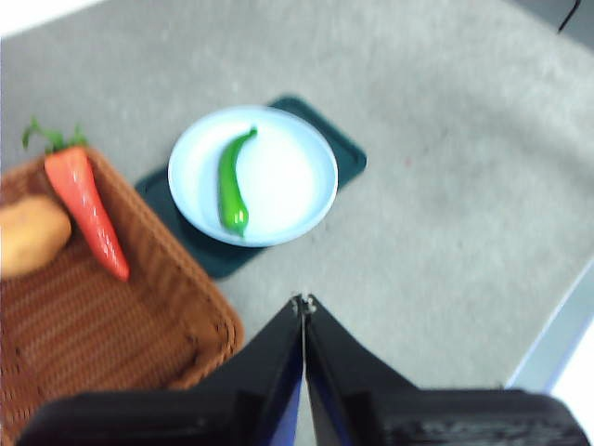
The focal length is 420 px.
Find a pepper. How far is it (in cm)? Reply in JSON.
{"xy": [234, 214], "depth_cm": 46.7}
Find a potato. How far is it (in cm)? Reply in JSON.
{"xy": [35, 228], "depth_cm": 39.9}
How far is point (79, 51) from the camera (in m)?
0.599
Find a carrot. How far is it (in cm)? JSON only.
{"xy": [69, 171], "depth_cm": 42.2}
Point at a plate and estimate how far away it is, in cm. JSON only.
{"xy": [288, 172], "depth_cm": 53.3}
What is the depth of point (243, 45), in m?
0.647
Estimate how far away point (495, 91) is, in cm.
66.2
